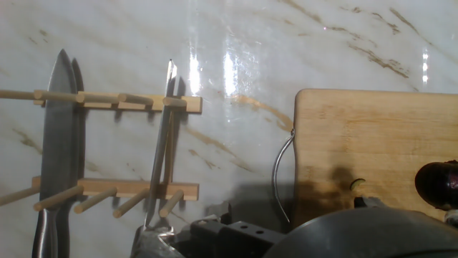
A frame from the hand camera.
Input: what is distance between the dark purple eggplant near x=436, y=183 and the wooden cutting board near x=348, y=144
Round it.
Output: 11 cm.
